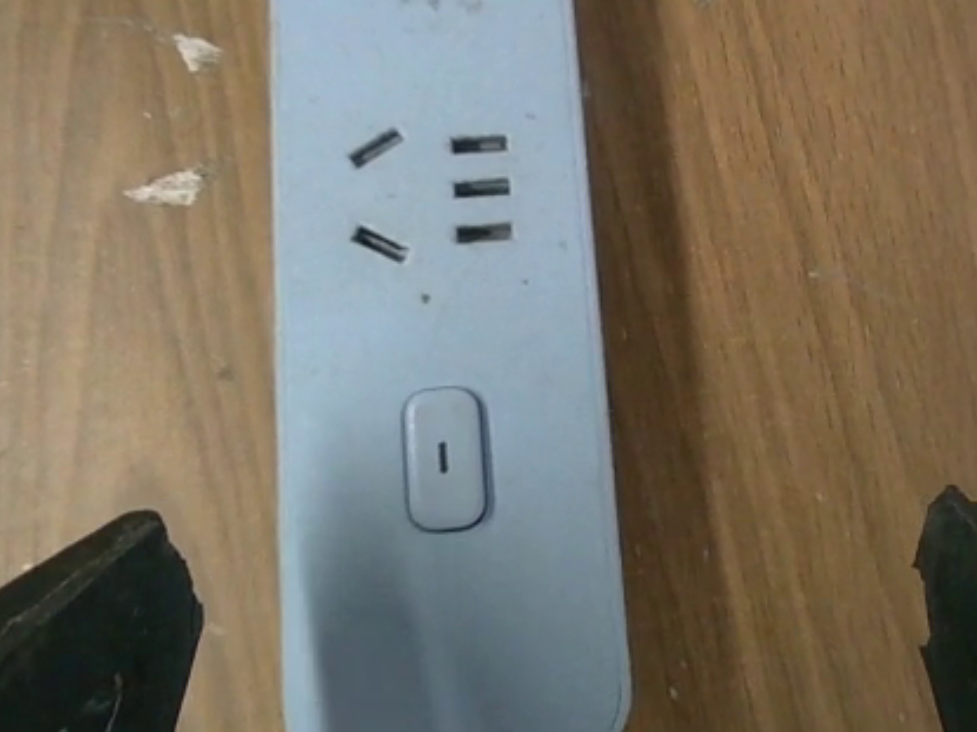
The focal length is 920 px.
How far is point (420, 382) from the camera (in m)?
0.121
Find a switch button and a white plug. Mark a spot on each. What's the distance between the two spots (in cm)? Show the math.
Switch button: at (441, 417), depth ≈ 11.9 cm
White plug: at (450, 559), depth ≈ 11.7 cm
Gap across the image ≈ 1.8 cm
Depth gap = 11.9 - 11.7 = 0.2 cm
Total distance = √(gap across the image² + depth gap²) = √(1.8² + 0.2²) = 1.8 cm
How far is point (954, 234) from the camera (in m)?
0.155
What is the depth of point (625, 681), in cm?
11.5
